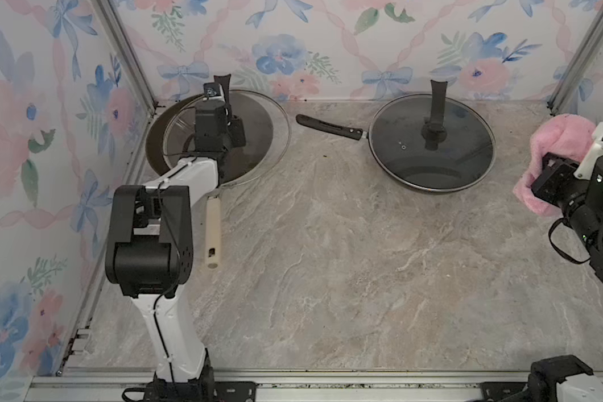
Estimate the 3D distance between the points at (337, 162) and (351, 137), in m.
0.085
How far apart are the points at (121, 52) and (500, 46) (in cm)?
98.7
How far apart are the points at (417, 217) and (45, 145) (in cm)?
79.2
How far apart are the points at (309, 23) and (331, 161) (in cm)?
35.6
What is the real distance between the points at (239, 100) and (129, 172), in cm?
35.5
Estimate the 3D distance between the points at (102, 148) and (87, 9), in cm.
32.2
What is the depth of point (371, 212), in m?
1.009
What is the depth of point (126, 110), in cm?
115.2
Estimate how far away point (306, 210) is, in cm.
101.6
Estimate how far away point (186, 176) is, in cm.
64.0
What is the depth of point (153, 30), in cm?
108.0
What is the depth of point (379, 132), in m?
1.077
